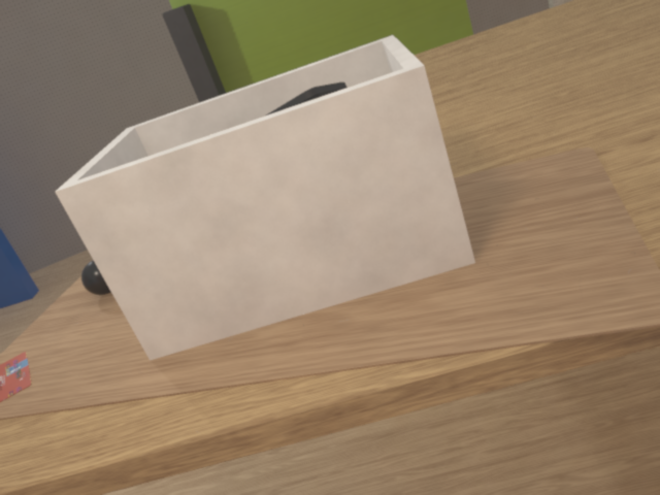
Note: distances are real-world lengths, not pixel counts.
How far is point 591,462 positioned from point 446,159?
0.965m

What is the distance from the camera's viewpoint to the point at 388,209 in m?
0.490

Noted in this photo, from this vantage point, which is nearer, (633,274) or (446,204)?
(633,274)

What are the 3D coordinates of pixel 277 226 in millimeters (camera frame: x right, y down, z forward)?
(-42, -17, 495)

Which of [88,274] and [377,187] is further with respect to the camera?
[88,274]

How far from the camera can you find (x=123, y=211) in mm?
487

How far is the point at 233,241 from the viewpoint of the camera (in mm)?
500

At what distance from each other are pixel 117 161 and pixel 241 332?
203 mm

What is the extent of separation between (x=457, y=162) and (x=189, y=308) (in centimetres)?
37.9

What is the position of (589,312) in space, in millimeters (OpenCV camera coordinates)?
(174, 44, 408)

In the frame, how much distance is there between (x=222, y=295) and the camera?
521 millimetres

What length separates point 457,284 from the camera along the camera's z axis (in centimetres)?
49.3

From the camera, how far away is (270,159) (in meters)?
0.471

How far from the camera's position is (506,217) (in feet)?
1.858

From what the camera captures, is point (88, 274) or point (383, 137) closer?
point (383, 137)

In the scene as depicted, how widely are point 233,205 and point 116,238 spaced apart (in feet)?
0.333

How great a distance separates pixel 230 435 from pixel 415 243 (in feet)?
0.686

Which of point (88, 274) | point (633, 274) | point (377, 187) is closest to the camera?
point (633, 274)

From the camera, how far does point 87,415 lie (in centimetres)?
50.5

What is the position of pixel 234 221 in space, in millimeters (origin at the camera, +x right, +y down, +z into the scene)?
(-77, -21, 492)

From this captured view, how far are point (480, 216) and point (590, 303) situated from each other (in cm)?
18.6

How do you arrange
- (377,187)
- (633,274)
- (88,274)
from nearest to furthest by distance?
(633,274)
(377,187)
(88,274)

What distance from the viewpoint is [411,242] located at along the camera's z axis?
50.3 centimetres
